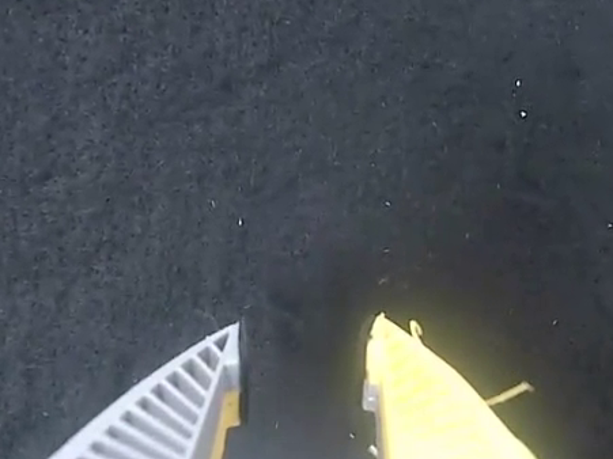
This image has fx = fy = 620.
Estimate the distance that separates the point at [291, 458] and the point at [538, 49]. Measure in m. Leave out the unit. 0.149
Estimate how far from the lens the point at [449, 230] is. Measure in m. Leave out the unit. 0.187
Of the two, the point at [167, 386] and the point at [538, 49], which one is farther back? point at [538, 49]
